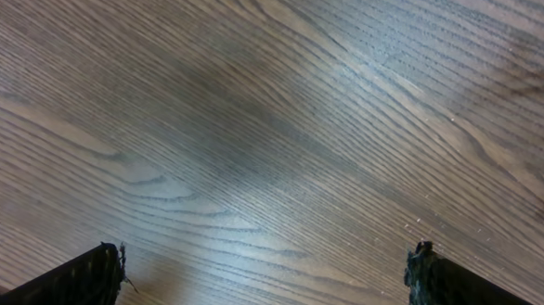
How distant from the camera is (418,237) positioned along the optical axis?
260 millimetres

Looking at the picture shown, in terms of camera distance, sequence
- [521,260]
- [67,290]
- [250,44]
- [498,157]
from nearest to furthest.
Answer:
[67,290] → [250,44] → [498,157] → [521,260]

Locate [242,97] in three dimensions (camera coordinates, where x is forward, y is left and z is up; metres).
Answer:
(0.227, 0.022, 0.041)

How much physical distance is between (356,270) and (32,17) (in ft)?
1.075

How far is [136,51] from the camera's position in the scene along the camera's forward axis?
0.718 ft

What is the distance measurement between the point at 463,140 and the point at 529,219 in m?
0.096

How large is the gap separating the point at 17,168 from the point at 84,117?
3.18 inches

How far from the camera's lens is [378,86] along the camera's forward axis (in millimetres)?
222

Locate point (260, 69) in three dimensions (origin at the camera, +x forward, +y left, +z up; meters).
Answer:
(0.220, 0.009, 0.060)

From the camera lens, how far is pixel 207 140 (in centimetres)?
23.8

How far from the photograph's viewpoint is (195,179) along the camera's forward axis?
24.9 centimetres

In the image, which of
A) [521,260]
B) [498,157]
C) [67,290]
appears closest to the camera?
[67,290]

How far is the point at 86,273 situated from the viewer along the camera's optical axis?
0.257 ft

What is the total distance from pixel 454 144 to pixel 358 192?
8.2 cm

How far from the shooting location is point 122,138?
0.787 ft

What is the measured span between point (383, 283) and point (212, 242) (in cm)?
16.2

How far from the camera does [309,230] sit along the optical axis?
0.261 m

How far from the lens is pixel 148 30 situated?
214 mm

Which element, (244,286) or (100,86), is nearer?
(100,86)

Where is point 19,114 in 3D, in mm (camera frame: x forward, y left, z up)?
(236, 201, 30)

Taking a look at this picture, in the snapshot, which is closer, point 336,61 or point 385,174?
point 336,61

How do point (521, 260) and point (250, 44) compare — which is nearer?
point (250, 44)

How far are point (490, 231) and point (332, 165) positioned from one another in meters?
0.150
